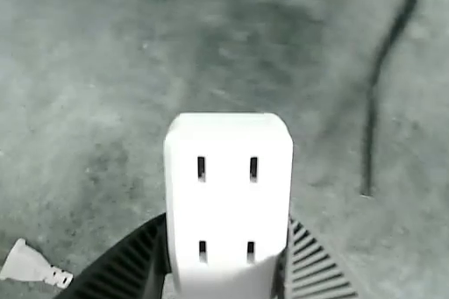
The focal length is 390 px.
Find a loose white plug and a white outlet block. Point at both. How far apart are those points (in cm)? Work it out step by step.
Loose white plug: pixel (32, 267), depth ≈ 24.4 cm
White outlet block: pixel (228, 207), depth ≈ 10.3 cm
Difference across the image ≈ 12.3 cm
Depth difference = 24.4 − 10.3 = 14.1 cm
Straight-line distance = √(difference across the image² + depth difference²) = √(12.3² + 14.1²) = 18.7 cm
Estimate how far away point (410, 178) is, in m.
0.204
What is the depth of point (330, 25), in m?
0.175
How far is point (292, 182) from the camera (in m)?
0.208
